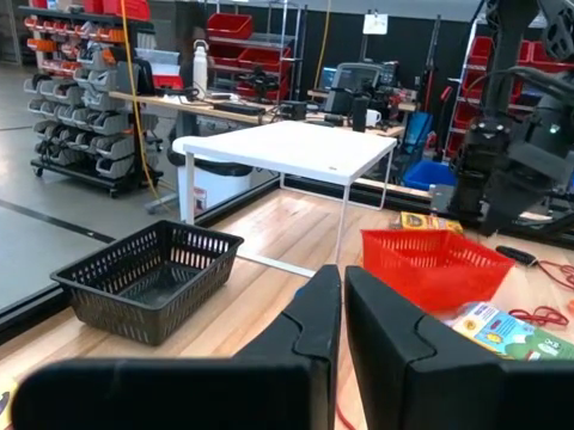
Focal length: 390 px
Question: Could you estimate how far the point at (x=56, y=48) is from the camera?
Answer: Somewhere near 2808 mm.

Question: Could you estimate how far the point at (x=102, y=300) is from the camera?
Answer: Somewhere near 332 mm.

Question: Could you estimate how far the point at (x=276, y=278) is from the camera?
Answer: Somewhere near 468 mm.

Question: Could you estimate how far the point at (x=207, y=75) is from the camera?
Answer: Somewhere near 2605 mm.

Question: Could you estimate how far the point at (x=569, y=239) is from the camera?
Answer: Somewhere near 627 mm.

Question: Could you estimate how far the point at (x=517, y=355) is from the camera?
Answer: Somewhere near 324 mm.

